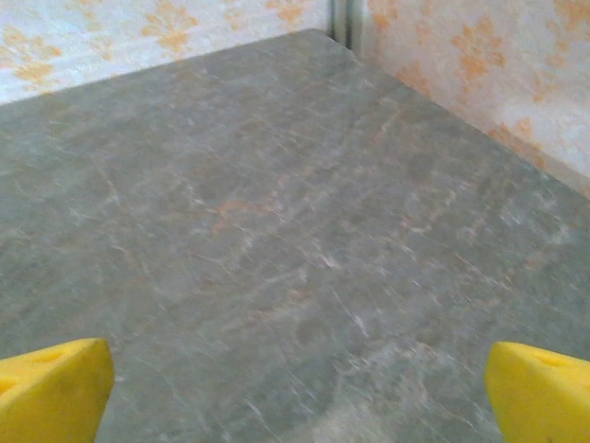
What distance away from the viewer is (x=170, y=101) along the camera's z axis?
0.35 m

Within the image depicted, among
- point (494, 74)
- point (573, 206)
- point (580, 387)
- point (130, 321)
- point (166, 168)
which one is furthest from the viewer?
point (494, 74)

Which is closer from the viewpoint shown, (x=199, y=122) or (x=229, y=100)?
(x=199, y=122)

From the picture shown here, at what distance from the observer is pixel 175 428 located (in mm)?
154

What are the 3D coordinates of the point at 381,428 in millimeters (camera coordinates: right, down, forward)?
(35, 84, 149)

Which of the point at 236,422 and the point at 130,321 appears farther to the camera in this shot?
the point at 130,321

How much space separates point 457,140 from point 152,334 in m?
0.25

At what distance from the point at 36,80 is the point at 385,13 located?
37.8 cm

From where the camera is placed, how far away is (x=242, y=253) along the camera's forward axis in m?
0.22

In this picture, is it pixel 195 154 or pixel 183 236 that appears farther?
pixel 195 154

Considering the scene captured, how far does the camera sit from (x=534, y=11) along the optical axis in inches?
10.36

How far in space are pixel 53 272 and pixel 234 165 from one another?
13.4 centimetres

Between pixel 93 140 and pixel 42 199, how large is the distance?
2.87 inches

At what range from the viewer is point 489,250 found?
0.21 metres

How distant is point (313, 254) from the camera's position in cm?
21.4

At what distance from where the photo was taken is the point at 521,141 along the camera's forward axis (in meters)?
0.31

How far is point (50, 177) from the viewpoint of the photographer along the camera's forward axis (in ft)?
0.93

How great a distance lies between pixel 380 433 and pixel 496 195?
166 mm

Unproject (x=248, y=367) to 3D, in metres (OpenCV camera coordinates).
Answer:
(-0.021, 0.067, 0.170)

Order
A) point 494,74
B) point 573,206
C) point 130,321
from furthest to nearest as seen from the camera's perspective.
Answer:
point 494,74, point 573,206, point 130,321

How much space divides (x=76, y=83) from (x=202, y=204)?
26.1cm

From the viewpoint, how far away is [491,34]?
0.985ft

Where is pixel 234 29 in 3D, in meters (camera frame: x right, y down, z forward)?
(-0.070, -0.224, 0.428)
